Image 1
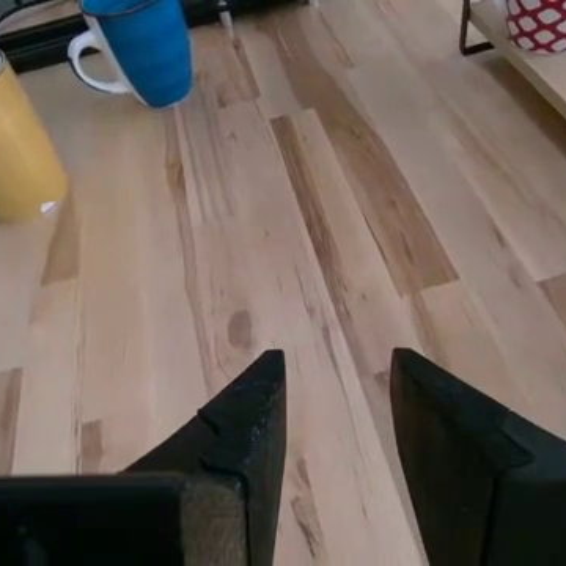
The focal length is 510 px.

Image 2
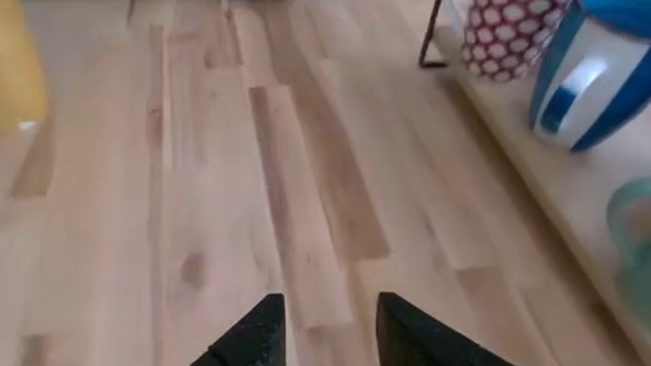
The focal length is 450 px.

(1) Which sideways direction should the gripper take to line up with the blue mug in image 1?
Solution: Left.
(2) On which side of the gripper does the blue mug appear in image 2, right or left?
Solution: Right.
